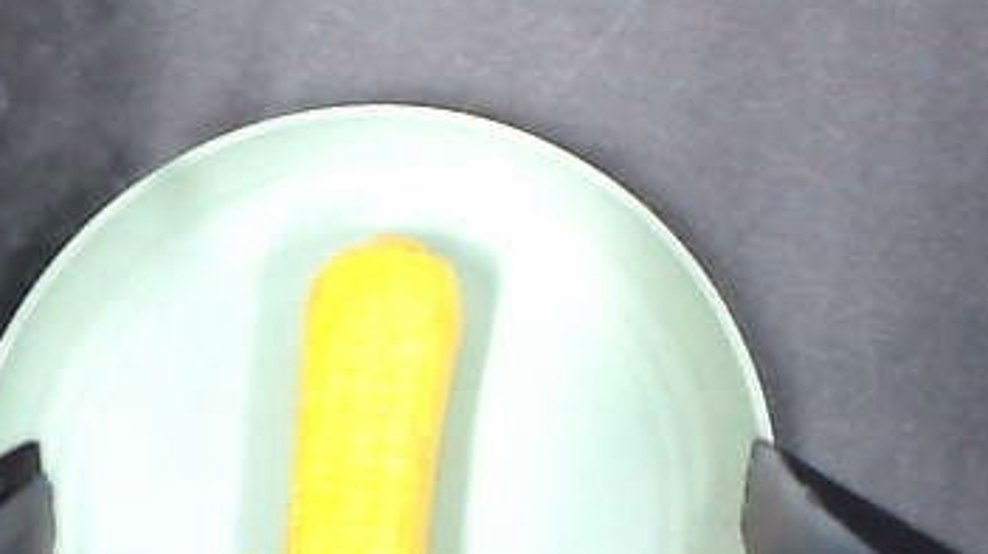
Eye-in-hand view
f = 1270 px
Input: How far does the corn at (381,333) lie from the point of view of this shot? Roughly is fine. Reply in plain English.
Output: The z-distance from the camera to the corn at (381,333) is 31 cm.
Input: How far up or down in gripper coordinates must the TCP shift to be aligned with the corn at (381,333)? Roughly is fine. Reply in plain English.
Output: The gripper's vertical error to the corn at (381,333), expressed in its own frame, is 6 cm down.
